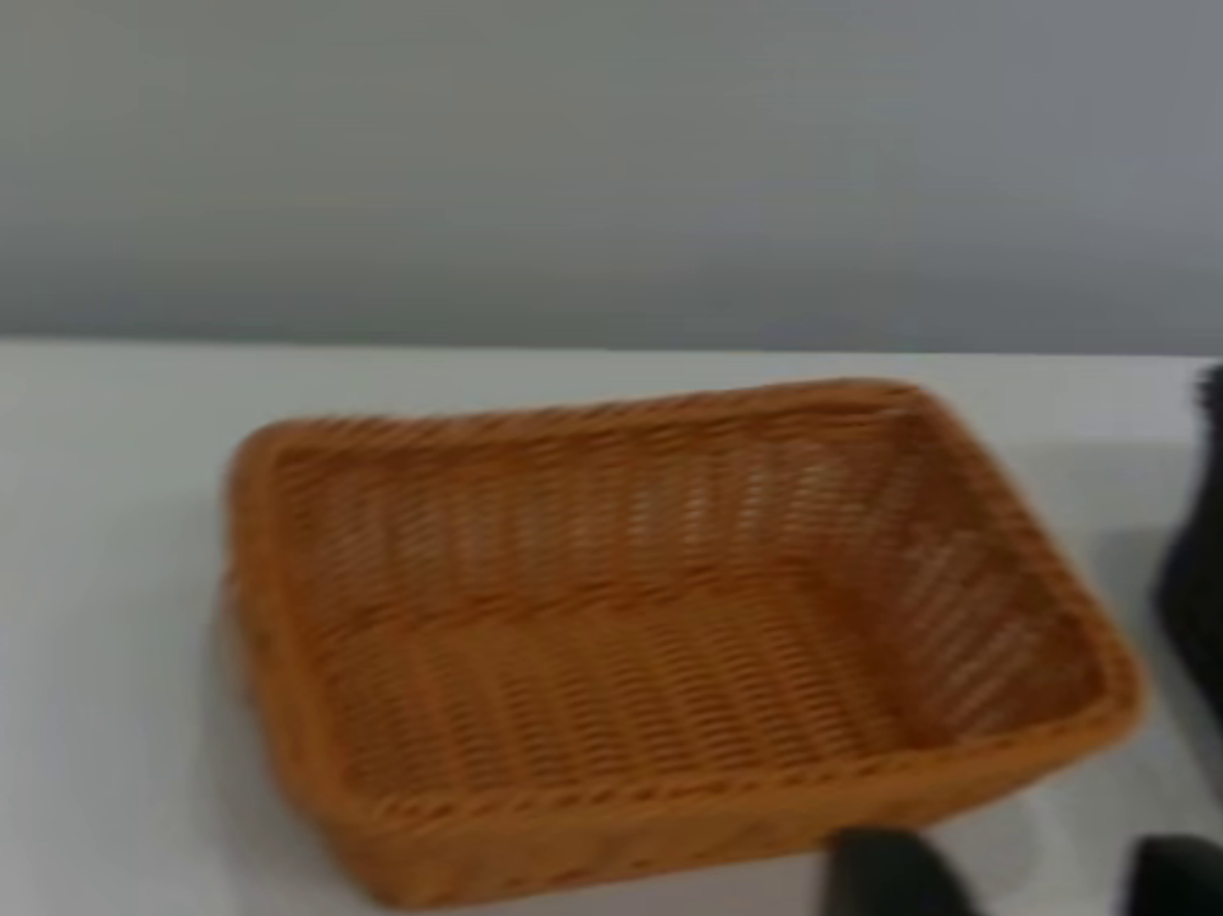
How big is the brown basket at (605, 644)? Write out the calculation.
Actual span ~ 29.7 cm
Edge pixels: (250, 672), (1098, 608)
Span in the image = sqrt((1098 - 250)**2 + (672 - 608)**2) = 850 px
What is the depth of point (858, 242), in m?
0.812
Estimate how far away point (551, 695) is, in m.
0.587
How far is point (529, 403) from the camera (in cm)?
73.1
